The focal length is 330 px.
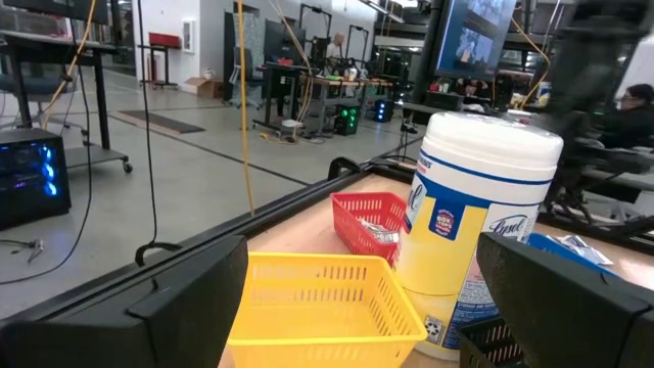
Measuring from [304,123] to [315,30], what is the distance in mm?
1380

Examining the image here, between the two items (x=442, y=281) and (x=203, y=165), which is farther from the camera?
(x=203, y=165)

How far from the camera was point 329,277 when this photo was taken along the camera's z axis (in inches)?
13.48

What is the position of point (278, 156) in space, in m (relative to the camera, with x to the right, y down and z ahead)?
(-0.450, -0.269, 2.904)

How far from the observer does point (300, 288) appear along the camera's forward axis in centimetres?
34.0

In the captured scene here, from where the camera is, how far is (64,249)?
1.473 meters

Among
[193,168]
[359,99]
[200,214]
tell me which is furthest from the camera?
[359,99]

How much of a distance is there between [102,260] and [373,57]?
13.358 ft

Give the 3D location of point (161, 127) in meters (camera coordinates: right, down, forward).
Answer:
(-1.685, -0.606, 3.302)

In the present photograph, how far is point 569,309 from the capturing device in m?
0.070

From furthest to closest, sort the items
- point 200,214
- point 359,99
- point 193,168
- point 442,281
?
point 359,99, point 193,168, point 200,214, point 442,281

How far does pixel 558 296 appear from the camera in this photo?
0.239 feet

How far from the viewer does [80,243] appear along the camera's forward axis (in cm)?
153.2

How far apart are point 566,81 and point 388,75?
442.0 cm

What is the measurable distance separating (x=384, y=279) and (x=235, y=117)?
4.048 m

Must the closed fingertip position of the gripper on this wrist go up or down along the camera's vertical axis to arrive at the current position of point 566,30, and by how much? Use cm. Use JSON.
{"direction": "up", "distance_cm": 18.1}

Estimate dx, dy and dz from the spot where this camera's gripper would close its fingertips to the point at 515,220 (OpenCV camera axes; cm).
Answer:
(13.2, 0.6, 14.2)

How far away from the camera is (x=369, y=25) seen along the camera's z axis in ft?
14.627

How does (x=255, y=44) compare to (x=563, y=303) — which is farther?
(x=255, y=44)

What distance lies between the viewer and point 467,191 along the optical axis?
25.2cm

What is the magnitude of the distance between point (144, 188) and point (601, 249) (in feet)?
7.569

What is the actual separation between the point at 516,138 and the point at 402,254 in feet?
0.462

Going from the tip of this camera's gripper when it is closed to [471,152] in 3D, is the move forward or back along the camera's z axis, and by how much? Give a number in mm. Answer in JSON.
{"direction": "forward", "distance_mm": 134}

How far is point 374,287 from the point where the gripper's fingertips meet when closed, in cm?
25.4

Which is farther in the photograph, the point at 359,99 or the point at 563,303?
the point at 359,99

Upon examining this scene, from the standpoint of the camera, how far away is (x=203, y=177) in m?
2.341

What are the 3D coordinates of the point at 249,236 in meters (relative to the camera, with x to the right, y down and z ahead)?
(-0.111, 0.068, 0.460)
